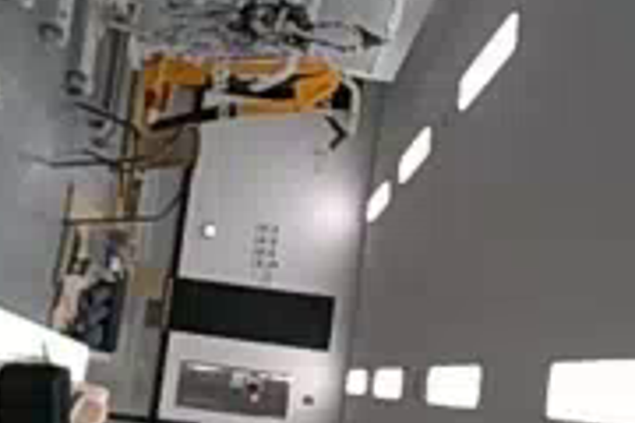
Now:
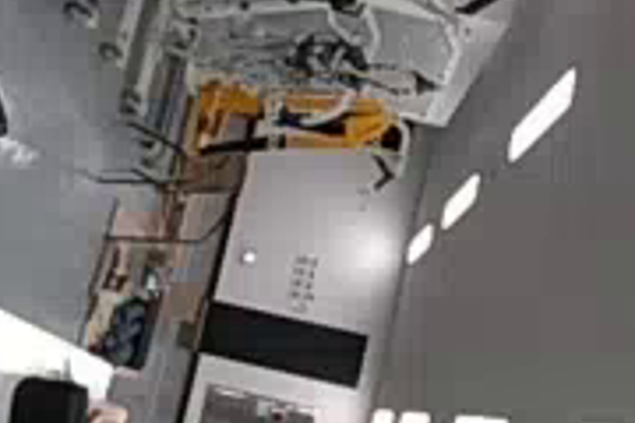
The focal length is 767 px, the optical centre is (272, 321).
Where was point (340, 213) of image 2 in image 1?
[296, 177]
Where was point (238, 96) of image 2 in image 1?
[183, 67]
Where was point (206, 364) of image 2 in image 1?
[177, 342]
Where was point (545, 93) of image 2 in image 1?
[489, 39]
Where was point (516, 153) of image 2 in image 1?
[466, 101]
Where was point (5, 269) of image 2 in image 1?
out of view
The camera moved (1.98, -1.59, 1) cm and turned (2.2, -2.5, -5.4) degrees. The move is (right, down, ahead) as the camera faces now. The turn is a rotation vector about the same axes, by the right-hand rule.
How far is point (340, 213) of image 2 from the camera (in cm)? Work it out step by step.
Same point in image 1: (296, 177)
Lens distortion: small
Corrected for the turn = (296, 177) rotated by (-2.2, 2.5, 5.4) degrees = (341, 211)
Disparity in y = 211 − 213 = -2 px, too small to triangulate
Depth ≈ 1017.7 cm
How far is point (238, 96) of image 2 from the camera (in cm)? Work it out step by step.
Same point in image 1: (183, 67)
Lens distortion: small
Corrected for the turn = (183, 67) rotated by (-2.2, 2.5, 5.4) degrees = (240, 95)
Disparity in x = 240 − 238 = 2 px, too small to triangulate
Depth ≈ 641.1 cm
